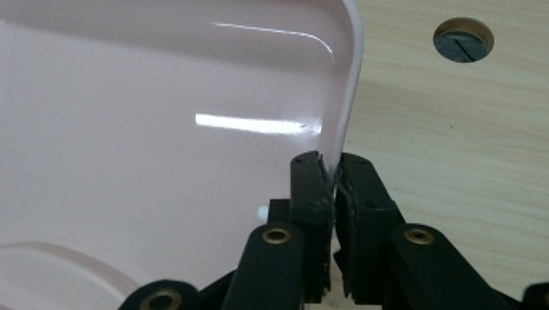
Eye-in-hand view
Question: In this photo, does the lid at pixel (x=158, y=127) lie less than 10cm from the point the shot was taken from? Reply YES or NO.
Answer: NO

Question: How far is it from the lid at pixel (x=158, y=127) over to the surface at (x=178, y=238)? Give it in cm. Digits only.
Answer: 6.2

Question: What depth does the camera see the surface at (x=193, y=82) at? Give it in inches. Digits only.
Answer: 7.6

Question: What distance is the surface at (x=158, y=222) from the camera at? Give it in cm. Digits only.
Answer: 19.7

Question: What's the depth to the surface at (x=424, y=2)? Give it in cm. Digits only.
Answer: 32.0

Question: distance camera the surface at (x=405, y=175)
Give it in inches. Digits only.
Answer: 10.3

